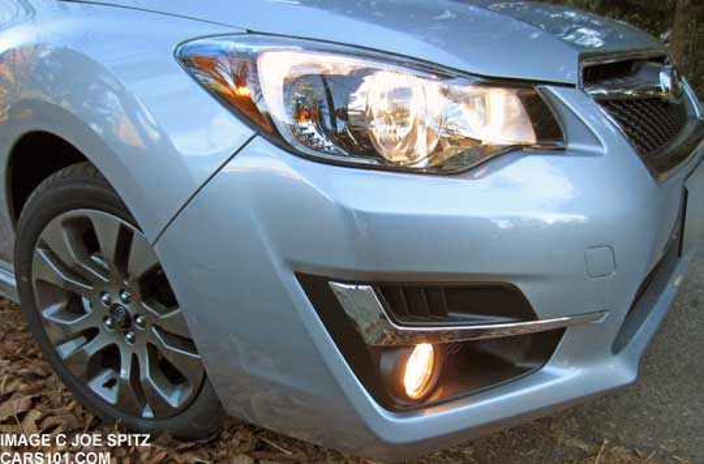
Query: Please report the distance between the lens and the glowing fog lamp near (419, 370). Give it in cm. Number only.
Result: 172.6
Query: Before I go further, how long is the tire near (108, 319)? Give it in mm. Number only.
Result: 557
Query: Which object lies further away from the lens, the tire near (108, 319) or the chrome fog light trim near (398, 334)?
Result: tire
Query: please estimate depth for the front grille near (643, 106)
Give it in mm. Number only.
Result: 1959
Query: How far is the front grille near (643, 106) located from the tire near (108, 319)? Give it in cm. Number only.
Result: 111.1
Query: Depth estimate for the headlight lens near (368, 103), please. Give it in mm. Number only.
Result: 1648
